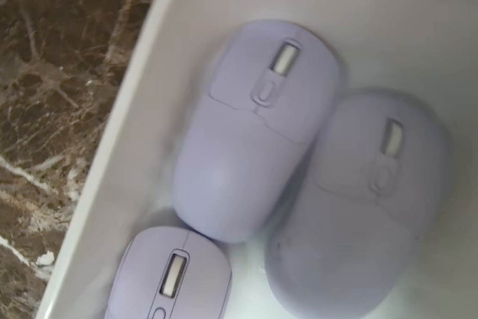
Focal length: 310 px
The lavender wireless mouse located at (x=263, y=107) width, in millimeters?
53 millimeters.
